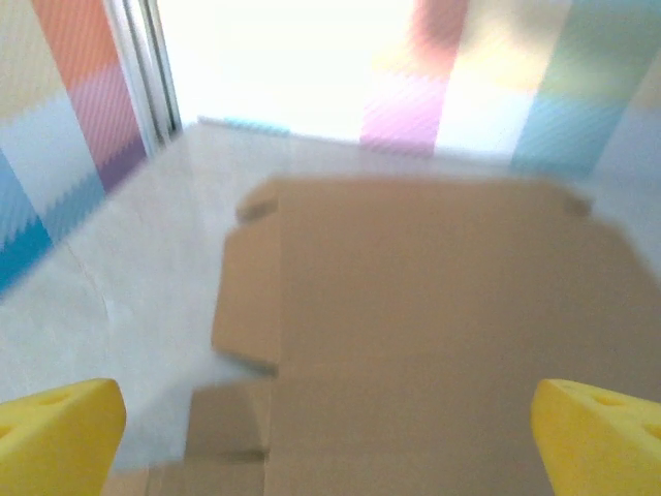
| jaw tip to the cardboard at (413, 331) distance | 206 mm |
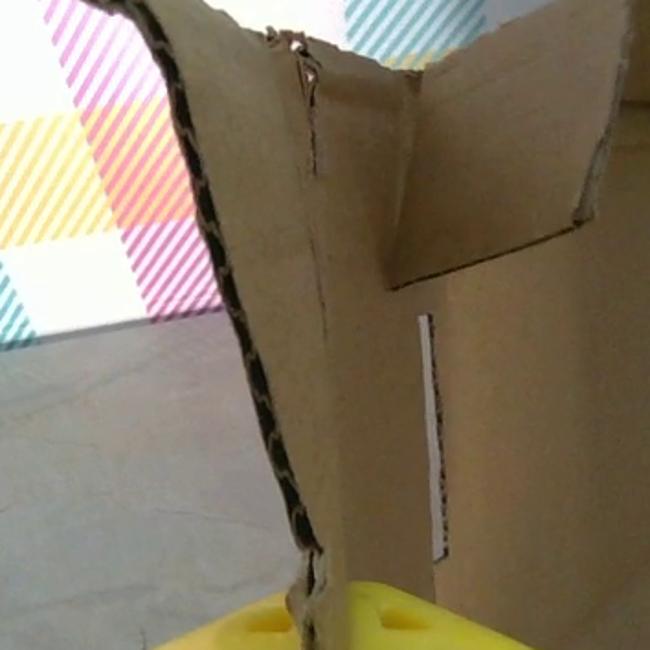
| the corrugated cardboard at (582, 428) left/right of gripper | right |
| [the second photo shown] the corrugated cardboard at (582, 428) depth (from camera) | 186 mm |
